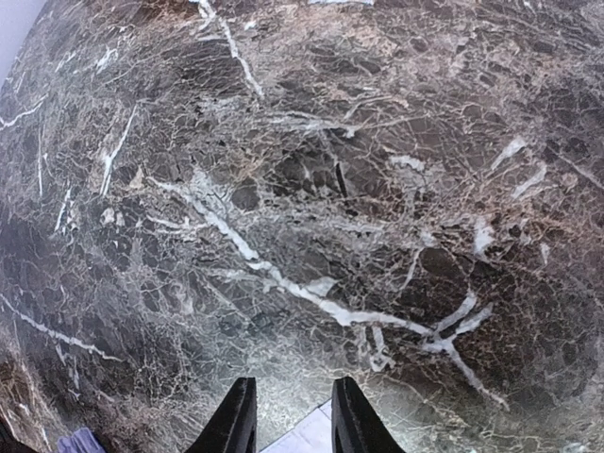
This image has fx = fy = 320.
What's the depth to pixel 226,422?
0.067 metres
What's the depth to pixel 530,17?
0.120 metres
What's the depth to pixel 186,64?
0.195 metres
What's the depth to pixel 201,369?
0.159 metres
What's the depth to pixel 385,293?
0.133 metres
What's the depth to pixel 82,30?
0.277 metres
